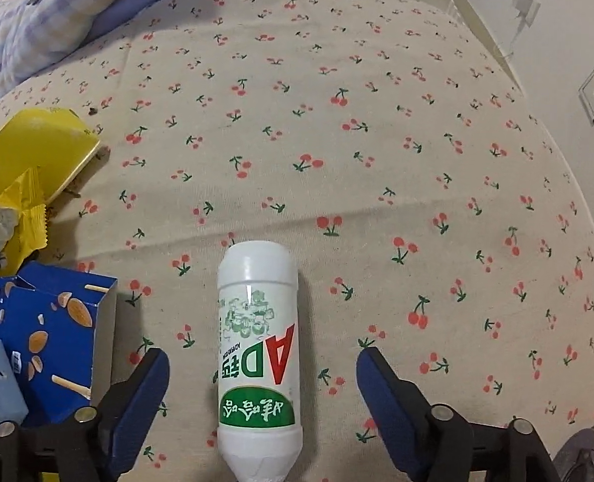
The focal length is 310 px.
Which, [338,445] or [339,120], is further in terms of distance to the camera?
[339,120]

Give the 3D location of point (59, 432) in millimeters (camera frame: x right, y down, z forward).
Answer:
(-60, 48, 49)

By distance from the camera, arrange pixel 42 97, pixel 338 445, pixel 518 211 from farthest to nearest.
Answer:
pixel 42 97, pixel 518 211, pixel 338 445

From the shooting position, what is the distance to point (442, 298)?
156 millimetres

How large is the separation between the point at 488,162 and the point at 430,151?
0.050 meters

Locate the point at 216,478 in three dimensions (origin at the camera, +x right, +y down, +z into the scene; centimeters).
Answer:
(-3.9, 12.2, 12.0)

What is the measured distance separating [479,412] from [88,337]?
0.694 ft

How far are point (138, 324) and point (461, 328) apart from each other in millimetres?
181

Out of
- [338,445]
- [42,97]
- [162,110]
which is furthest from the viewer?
[42,97]

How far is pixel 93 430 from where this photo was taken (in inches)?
2.13

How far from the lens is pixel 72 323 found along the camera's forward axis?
0.119 meters

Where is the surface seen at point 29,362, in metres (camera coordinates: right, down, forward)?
(-0.147, 0.064, 0.111)

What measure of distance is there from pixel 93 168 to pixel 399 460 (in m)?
0.248

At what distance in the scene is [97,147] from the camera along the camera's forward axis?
18.4cm

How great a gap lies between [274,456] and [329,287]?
88mm

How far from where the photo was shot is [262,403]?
0.106 metres

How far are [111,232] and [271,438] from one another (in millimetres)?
154

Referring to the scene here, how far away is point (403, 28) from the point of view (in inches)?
10.01

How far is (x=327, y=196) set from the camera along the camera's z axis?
7.02 inches

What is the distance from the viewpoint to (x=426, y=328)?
0.493 feet

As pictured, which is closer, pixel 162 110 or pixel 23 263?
pixel 23 263

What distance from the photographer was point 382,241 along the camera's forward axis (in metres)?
0.168

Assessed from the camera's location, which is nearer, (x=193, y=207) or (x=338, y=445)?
(x=338, y=445)
